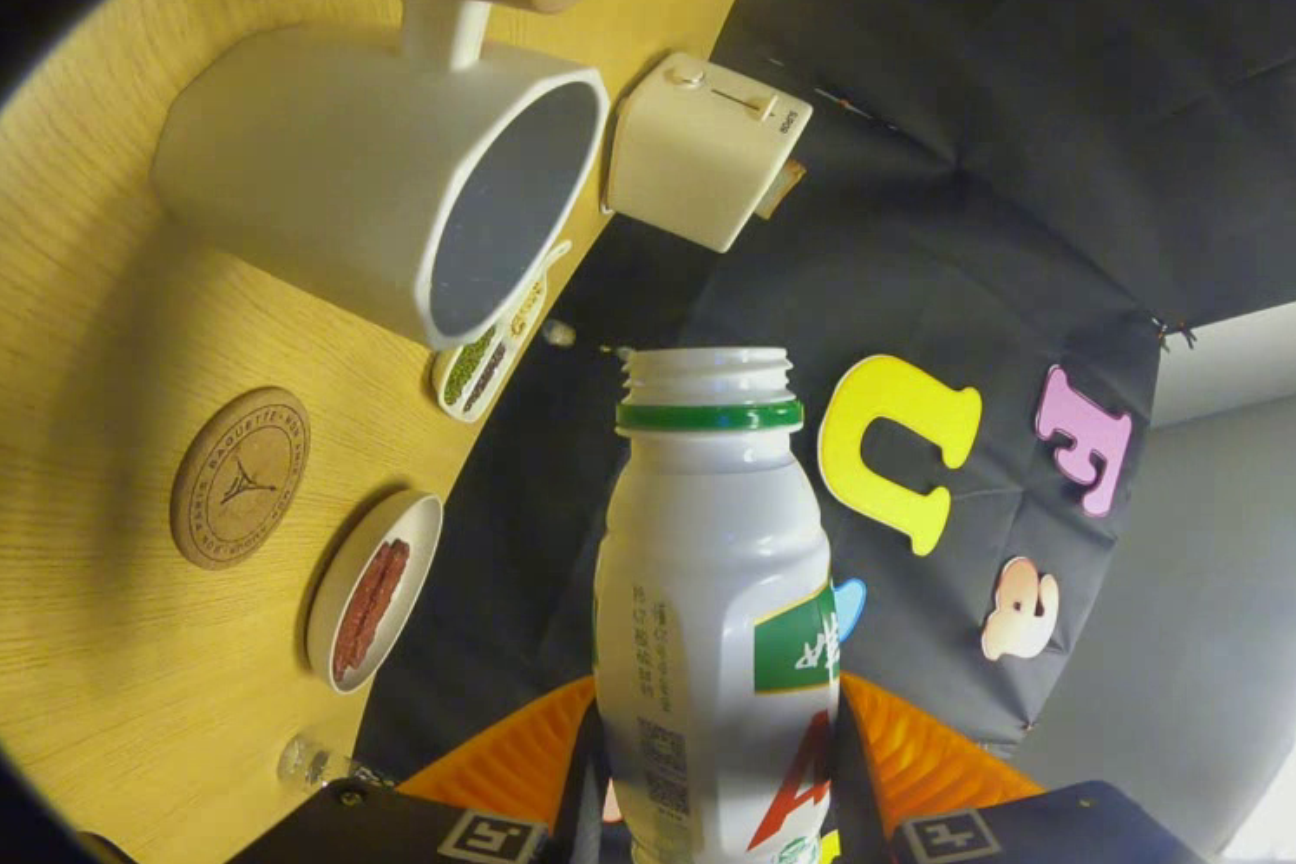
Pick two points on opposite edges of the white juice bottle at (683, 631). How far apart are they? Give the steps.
Real size ≈ 4.7 cm
Edge pixels: (596, 633), (836, 628)
Apparent size = √((836 - 596)² + (633 - 628)²) = 240 px
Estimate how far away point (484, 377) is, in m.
0.438
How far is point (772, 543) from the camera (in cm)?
9.8
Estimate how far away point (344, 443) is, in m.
0.267
